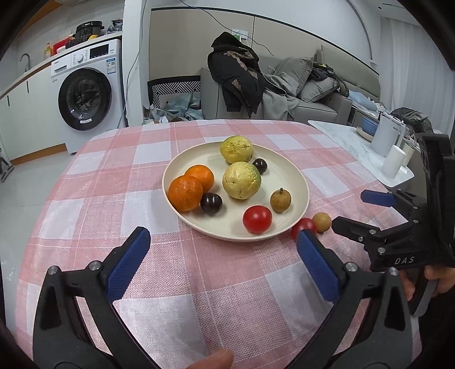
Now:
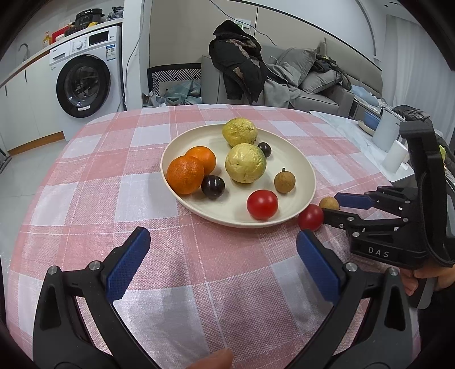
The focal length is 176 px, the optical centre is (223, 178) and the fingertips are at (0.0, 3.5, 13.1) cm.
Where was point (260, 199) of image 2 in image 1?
[255, 214]
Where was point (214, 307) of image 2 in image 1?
[213, 313]
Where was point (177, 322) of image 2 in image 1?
[179, 326]
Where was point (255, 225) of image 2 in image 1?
[250, 238]
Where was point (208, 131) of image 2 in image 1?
[207, 149]
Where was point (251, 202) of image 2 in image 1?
[247, 217]
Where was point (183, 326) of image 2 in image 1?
[184, 330]
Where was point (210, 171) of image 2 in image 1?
[209, 189]
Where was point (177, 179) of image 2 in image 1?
[178, 198]
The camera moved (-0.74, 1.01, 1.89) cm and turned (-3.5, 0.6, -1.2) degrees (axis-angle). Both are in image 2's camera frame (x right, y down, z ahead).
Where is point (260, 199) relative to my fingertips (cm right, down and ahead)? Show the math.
Same point in image 1: (255, 214)
Lens distortion: small
Without the rotation = (255, 214) rotated by (3.5, -0.6, 1.2) degrees = (252, 204)
Disparity in x = 252 - 260 = -8 px, too small to triangulate
Depth by eye ~ 21.0 cm
Right of the camera ~ 4.6 cm
Down from the camera ~ 2.5 cm
From the fingertips = (right, down, depth) - fingertips = (4.6, 2.5, 21.0) - (0.0, 3.5, 13.1) = (4.6, -1.0, 7.9) cm
Between the fingers? no
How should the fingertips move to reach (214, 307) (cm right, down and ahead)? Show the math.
Same point in image 1: (213, 313)
Lens distortion: too large to triangulate
Depth by eye ~ 14.1 cm
Right of the camera ~ -0.9 cm
Down from the camera ~ 12.9 cm
From the fingertips = (right, down, depth) - fingertips = (-0.9, 12.9, 14.1) - (0.0, 3.5, 13.1) = (-0.9, 9.4, 1.0) cm
Between the fingers? no
